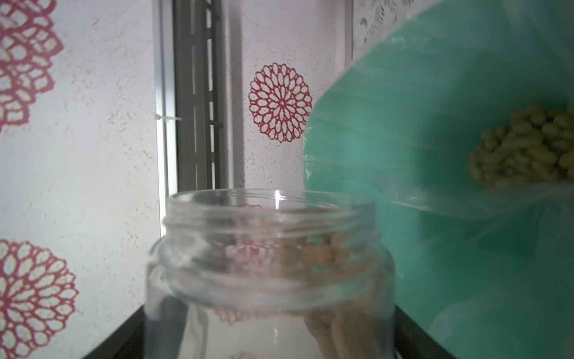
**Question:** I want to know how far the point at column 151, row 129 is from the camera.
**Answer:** 14.2 inches

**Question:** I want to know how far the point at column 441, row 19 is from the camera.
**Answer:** 4.3 inches

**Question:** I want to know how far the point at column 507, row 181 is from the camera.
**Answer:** 9.0 inches

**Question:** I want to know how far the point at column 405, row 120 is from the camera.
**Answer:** 8.2 inches

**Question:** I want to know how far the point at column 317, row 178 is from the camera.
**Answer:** 8.9 inches

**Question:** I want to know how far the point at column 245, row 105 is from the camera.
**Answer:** 17.4 inches

